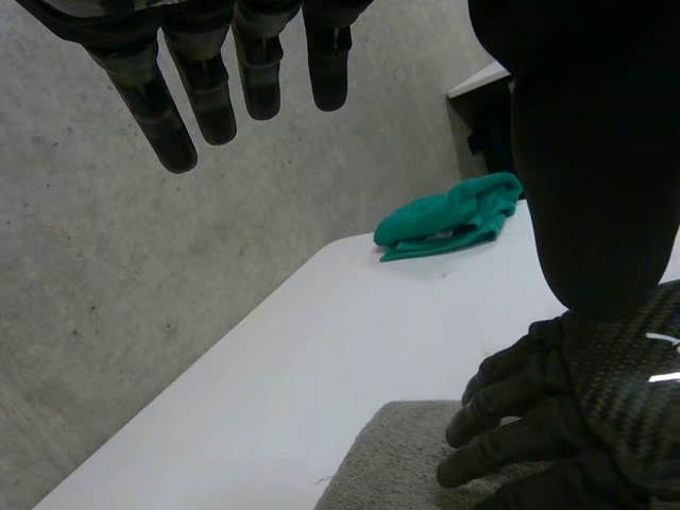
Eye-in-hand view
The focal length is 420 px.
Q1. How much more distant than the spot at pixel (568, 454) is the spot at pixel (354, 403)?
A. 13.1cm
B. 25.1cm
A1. B. 25.1cm

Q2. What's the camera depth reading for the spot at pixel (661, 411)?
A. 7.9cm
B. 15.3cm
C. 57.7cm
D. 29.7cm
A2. B. 15.3cm

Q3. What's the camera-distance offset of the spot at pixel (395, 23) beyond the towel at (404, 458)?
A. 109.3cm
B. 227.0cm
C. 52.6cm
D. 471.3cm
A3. A. 109.3cm

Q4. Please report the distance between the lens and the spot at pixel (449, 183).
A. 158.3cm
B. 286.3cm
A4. A. 158.3cm

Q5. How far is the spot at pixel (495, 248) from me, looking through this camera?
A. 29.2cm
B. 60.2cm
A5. B. 60.2cm

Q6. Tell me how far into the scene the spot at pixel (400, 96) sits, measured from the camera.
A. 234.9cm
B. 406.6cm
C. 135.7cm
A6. C. 135.7cm

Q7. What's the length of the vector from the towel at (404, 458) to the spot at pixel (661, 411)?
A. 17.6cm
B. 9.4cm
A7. A. 17.6cm

